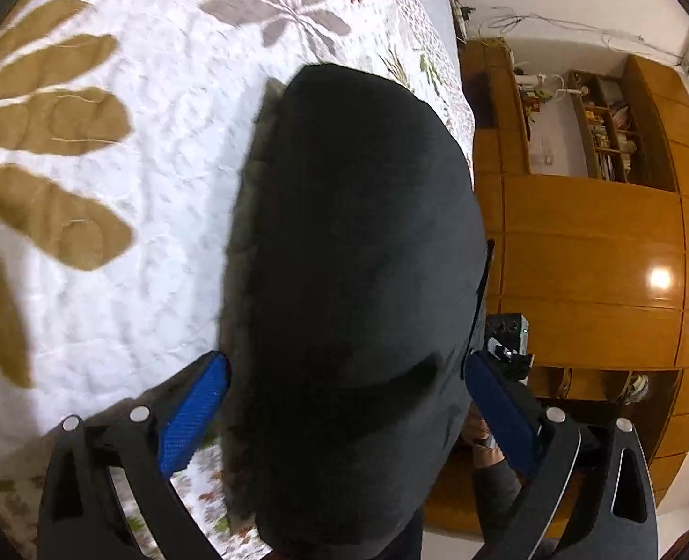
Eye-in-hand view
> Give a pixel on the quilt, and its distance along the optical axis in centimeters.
column 126, row 231, 7.0 centimetres
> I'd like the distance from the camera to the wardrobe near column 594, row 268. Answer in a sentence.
The camera is separated from the wardrobe near column 594, row 268 by 120.4 centimetres.
